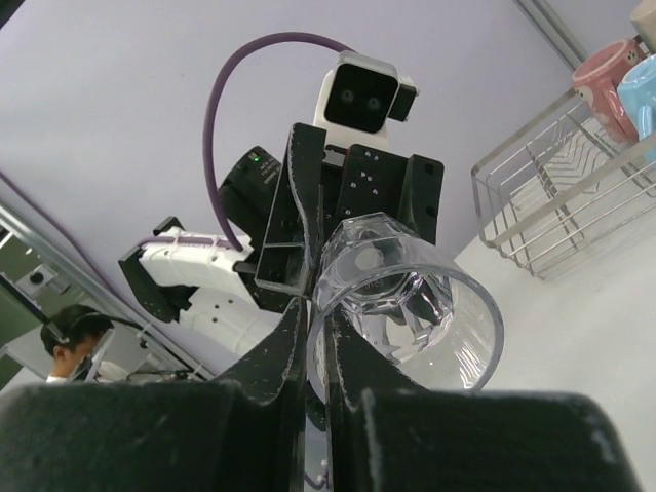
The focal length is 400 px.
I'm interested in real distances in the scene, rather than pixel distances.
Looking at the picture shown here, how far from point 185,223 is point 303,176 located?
0.663 meters

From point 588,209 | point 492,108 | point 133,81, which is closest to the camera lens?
point 588,209

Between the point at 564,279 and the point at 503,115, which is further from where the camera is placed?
the point at 503,115

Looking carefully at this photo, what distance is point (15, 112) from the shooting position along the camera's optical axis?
2.512 feet

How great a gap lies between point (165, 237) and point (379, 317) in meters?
0.396

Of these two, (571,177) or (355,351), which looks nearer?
(355,351)

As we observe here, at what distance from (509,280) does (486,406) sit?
64.4 centimetres

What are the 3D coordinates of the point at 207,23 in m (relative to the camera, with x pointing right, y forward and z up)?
(-0.229, 0.764, 0.425)

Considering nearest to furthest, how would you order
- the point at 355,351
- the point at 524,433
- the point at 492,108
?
the point at 524,433, the point at 355,351, the point at 492,108

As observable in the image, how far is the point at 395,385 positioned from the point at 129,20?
0.903m

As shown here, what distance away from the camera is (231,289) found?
43.6cm

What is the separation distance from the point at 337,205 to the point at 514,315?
1.343 ft

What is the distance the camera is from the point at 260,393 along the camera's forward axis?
66 millimetres

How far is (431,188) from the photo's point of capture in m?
0.245

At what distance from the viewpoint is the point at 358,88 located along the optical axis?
25.8 cm

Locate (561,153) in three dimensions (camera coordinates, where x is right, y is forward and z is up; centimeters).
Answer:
(44.6, 76.3, 17.7)

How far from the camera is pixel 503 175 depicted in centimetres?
84.3

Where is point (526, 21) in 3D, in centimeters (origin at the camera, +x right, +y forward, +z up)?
(40.0, 80.6, 45.4)

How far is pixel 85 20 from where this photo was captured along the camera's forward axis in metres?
0.748

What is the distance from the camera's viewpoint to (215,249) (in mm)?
449

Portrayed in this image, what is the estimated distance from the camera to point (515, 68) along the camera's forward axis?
82.0 cm

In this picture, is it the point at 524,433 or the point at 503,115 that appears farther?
the point at 503,115

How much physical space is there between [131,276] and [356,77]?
1.289 feet
